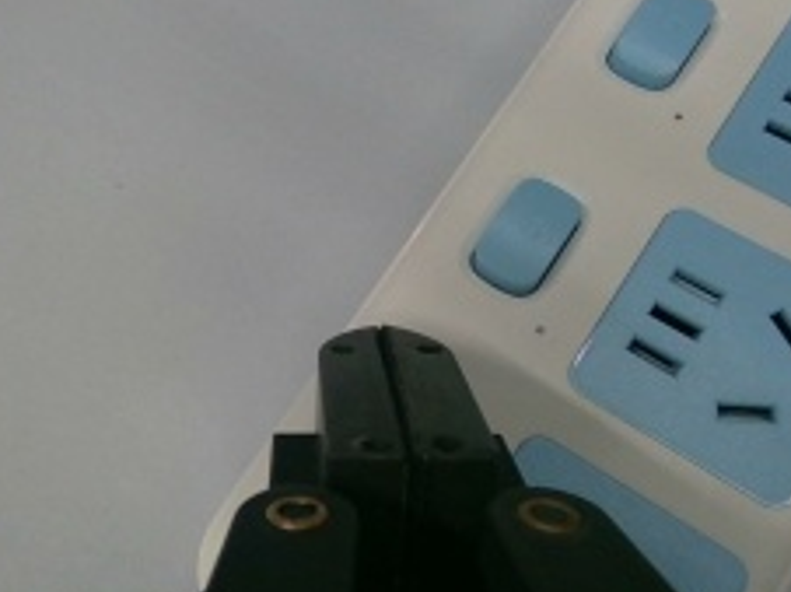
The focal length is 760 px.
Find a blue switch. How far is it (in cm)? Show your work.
Pixel: (652, 47)
Edges: (634, 17), (689, 54)
Span in the image = √((689 − 634)² + (54 − 17)²) = 66 px
Physical span ≈ 1.1 cm
Depth = focal length × physical span / span in the image = 760 × 1.1 / 66 = 12.7 cm
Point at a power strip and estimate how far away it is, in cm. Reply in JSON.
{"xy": [680, 264], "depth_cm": 11.2}
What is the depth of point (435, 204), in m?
0.121
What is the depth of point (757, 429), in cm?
10.4
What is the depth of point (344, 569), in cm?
6.3
